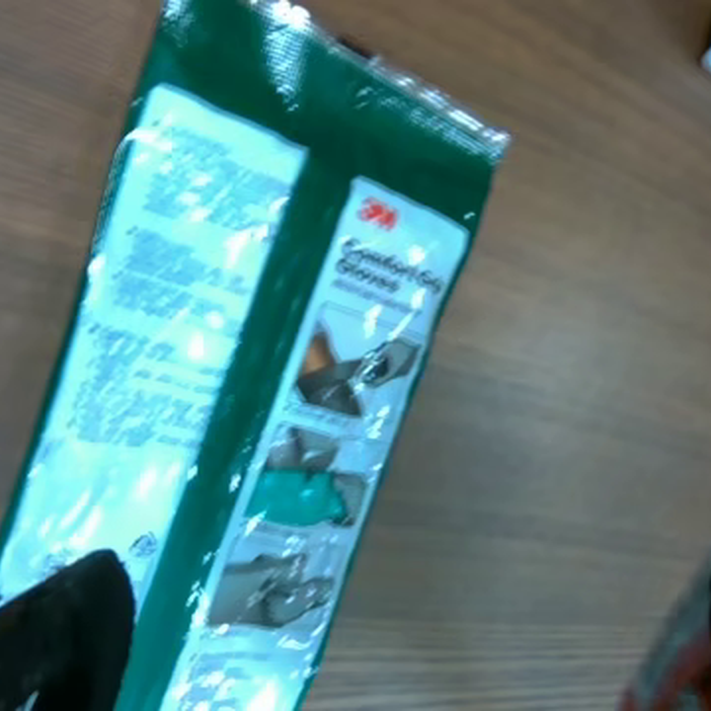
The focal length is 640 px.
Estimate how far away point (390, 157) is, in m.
0.239
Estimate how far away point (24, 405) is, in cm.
21.2
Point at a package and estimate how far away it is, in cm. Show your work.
Pixel: (303, 166)
Edge pixels: (77, 310), (399, 425)
Apparent span = sqrt((399 - 77)^2 + (425 - 310)^2) = 342 px
Actual span ≈ 12.7 cm
Depth = focal length * actual span / apparent span = 640 * 12.7 / 342 = 23.8 cm
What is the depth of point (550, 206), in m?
0.295
